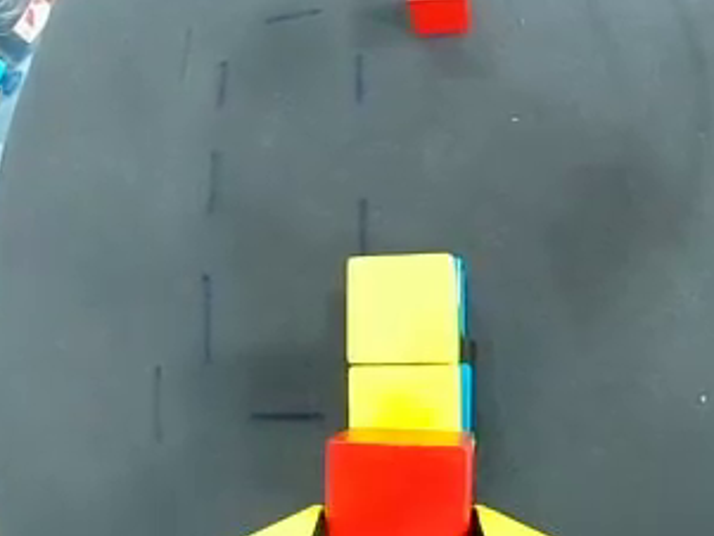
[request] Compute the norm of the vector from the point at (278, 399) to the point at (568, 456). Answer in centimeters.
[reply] Approx. 13.8 cm
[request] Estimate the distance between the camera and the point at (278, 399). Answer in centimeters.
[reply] Approx. 23.2 cm
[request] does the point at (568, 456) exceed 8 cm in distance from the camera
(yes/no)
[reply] Yes
